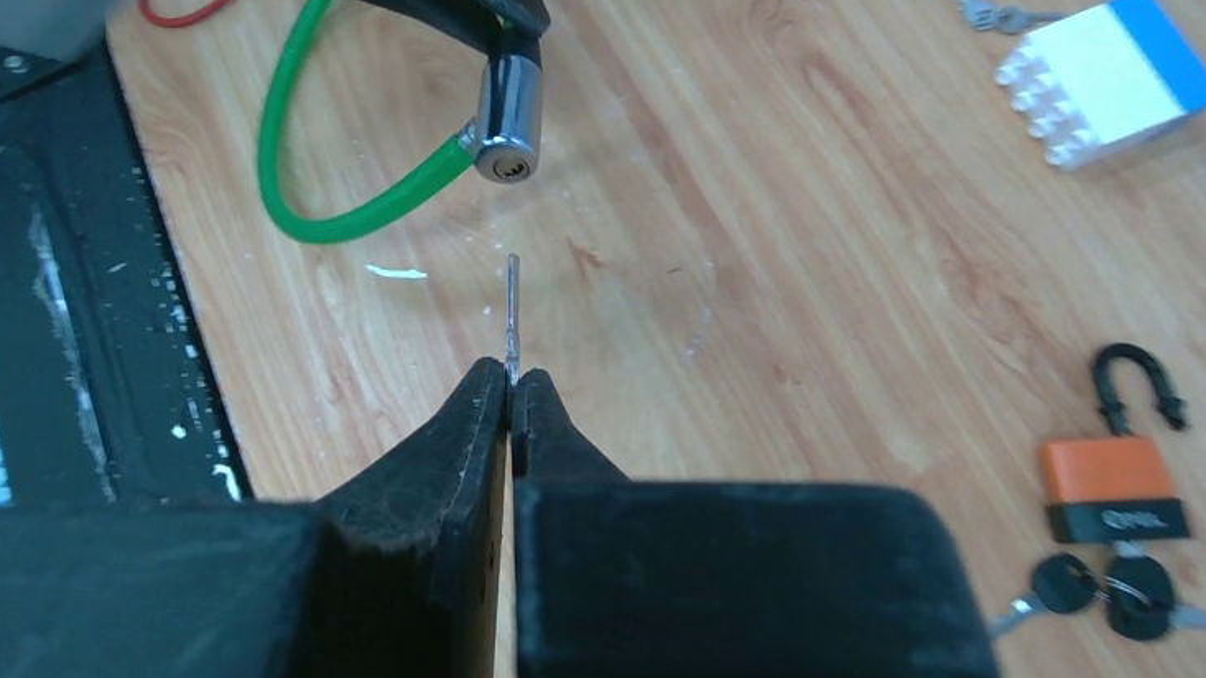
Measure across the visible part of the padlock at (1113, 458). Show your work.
Real size ≈ 8.6 cm
Edges: (1109, 346), (1116, 540)
Apparent size = √((1116 − 1109)² + (540 − 346)²) = 194 px
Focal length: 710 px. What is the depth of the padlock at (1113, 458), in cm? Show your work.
Distance from the camera = focal length × real size ÷ apparent size = 710 × 8.6 ÷ 194 = 31.5 cm
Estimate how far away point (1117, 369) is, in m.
0.318
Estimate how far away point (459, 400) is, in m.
0.123
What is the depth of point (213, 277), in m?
0.390
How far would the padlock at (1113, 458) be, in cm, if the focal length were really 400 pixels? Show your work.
Distance from the camera = focal length × real size ÷ apparent size = 400 × 8.6 ÷ 194 = 17.7 cm
